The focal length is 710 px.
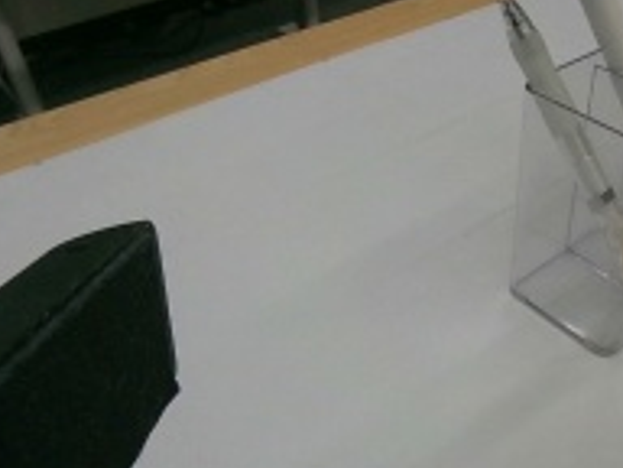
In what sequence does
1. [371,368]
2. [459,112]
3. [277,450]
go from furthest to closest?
[459,112], [371,368], [277,450]

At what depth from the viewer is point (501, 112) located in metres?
0.446

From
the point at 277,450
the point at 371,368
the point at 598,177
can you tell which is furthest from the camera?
the point at 371,368

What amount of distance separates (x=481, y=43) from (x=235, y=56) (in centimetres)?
19.6

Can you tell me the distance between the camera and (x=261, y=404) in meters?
0.286

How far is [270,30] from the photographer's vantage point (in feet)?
7.520

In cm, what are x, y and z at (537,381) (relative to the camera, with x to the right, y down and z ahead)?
(9.2, 6.0, 27.4)

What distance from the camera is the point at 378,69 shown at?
506 mm

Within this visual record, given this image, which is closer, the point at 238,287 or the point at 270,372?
the point at 270,372

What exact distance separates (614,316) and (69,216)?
288 mm

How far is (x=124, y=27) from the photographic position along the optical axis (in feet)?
7.642

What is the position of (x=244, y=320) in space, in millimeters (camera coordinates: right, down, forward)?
(-29, 39, 325)

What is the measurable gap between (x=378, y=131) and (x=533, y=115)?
0.191 meters

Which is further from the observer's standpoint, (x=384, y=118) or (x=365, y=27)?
(x=365, y=27)

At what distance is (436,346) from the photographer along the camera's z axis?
297 mm

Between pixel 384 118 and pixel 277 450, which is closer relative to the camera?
pixel 277 450

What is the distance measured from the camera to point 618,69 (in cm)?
27.1

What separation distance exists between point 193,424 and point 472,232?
16.5 centimetres

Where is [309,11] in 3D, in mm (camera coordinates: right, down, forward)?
(5, -610, 2018)

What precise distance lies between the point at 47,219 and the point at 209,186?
86 millimetres

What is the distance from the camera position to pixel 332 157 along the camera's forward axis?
0.425 meters

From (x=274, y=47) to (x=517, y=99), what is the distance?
224mm

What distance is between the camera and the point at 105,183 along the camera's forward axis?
0.427 meters
